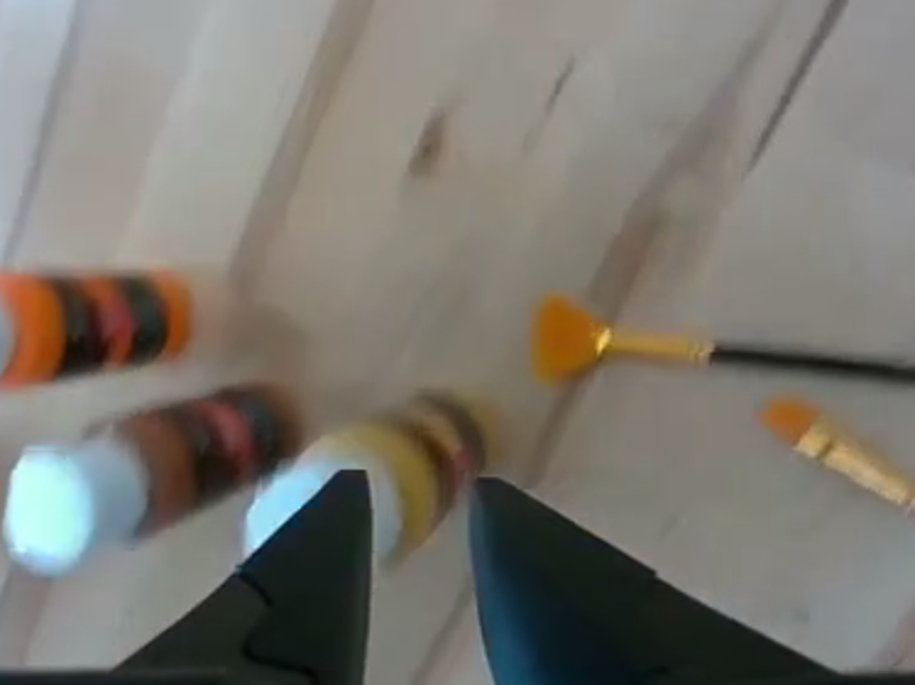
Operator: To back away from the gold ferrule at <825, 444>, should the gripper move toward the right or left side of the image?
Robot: left
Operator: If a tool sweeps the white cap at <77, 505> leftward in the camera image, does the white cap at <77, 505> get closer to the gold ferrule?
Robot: no
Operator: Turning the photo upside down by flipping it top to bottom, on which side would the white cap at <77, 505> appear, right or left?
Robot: left
